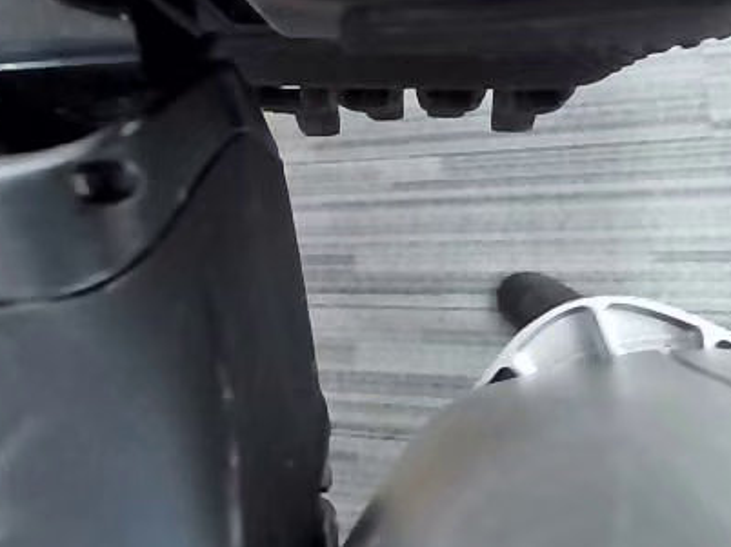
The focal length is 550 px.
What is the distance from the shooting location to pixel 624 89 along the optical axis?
57.3 cm

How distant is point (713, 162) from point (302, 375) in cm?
59.7

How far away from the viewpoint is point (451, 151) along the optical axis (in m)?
0.63

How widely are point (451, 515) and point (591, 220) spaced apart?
562 millimetres

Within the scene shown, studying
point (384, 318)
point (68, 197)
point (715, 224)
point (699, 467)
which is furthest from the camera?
point (384, 318)

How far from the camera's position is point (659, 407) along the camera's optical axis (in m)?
0.08

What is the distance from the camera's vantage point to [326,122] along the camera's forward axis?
0.353 ft

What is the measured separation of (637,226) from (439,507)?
56.4cm

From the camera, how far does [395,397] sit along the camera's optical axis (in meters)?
0.63

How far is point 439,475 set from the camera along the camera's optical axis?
80 mm

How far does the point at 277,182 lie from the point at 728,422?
0.218 ft

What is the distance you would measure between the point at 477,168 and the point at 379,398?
0.28 m

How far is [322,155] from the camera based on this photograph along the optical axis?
0.68 m

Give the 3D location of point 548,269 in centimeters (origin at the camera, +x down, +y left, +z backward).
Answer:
(-0.4, -19.5, -58.8)

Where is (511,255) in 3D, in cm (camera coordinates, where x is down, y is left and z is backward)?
(-2.0, -16.0, -60.1)

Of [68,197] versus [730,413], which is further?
[730,413]

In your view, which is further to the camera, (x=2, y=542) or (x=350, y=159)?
(x=350, y=159)

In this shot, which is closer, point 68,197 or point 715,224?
point 68,197

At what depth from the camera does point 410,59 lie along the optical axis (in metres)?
0.07

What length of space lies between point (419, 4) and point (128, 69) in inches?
1.09

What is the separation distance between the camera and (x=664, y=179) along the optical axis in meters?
0.56

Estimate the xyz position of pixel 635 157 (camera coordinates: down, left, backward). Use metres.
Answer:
(-0.122, -0.282, -0.566)

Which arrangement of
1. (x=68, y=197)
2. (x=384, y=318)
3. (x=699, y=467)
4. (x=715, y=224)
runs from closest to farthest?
(x=68, y=197), (x=699, y=467), (x=715, y=224), (x=384, y=318)
